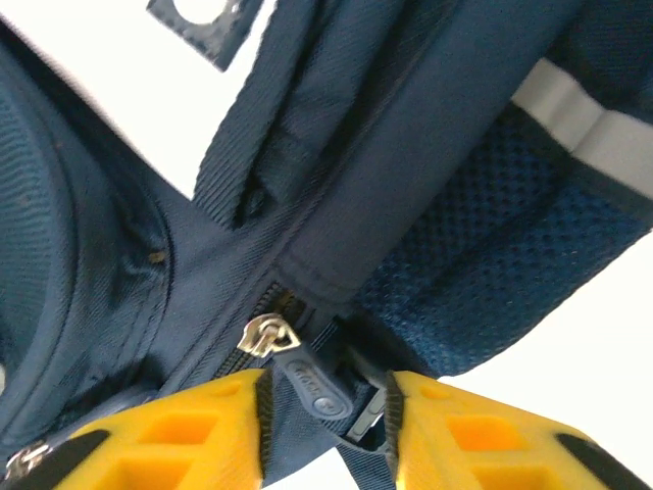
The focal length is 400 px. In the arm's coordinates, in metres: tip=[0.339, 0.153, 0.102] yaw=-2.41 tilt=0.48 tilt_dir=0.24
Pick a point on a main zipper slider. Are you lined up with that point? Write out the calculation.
Main zipper slider: pixel (324, 397)
Going straight down, the gripper lands at: (354, 357)
Offset right in the image ≈ -0.004 m
Offset up in the image ≈ -0.007 m
Image right, in the arm's axes = (cos(yaw), sin(yaw)) = (cos(-2.41), sin(-2.41)) = (-0.744, -0.668)
Image up, in the arm's axes = (-sin(yaw), cos(yaw)) = (0.668, -0.744)
Move = offset right × image right + offset up × image up = -0.004 × (-0.744, -0.668) + (-0.007) × (0.668, -0.744) = (-0.002, 0.008) m
Goal = tip + move = (0.339, 0.153) + (-0.002, 0.008) = (0.337, 0.161) m
Distance to move = √((-0.002)² + 0.008²) = 0.008 m
Lined up (within 0.02 m)? 0.008 < 0.02, so yes
